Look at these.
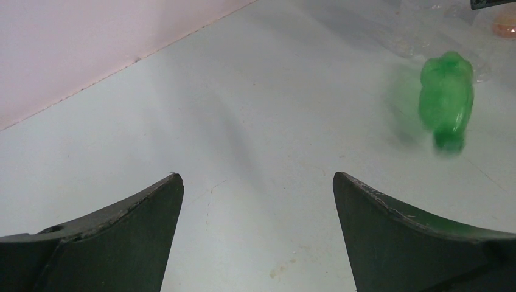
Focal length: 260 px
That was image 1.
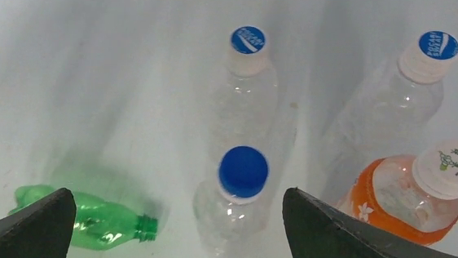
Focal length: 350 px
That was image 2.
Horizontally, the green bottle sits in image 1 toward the right.
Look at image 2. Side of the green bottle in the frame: left.
